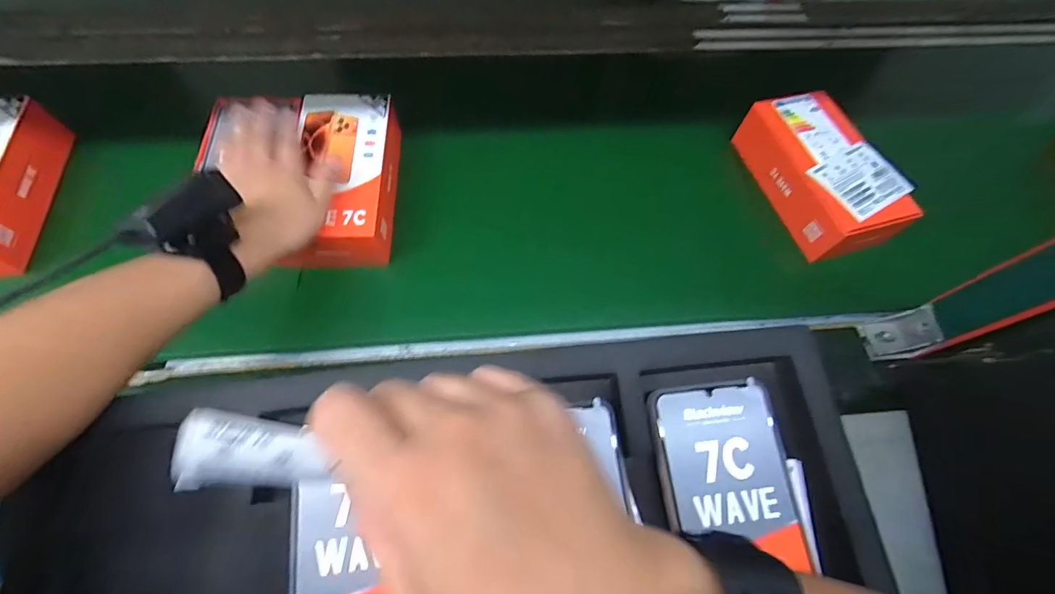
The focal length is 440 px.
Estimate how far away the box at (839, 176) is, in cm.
49.7
